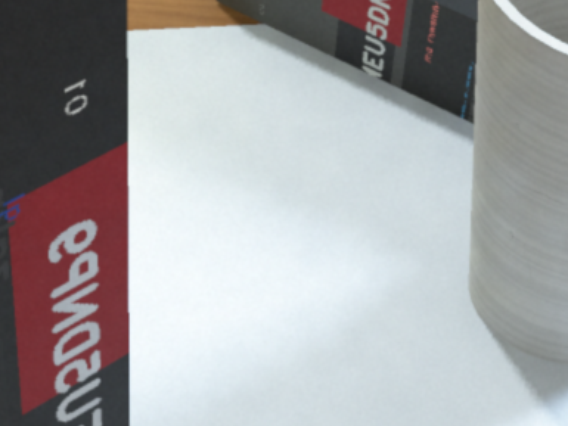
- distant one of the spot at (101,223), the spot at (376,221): the spot at (376,221)
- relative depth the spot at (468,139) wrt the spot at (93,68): 0.230 meters
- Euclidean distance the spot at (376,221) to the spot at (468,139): 0.048 meters
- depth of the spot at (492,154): 0.454 meters
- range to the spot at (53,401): 0.376 meters
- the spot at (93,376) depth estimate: 0.381 meters
